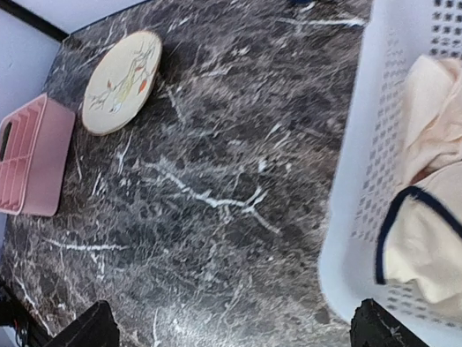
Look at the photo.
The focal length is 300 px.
1. To measure how far the cream underwear at (452, 243) is from the gripper, holding the tape's zero end at the gripper, which way would the tape run as seen from the camera, left or right? Answer in JSON.
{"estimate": "right"}
2. If this image were displayed normally, would the cream underwear at (452, 243) show up on the right or left half? Answer in JSON.
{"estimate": "right"}
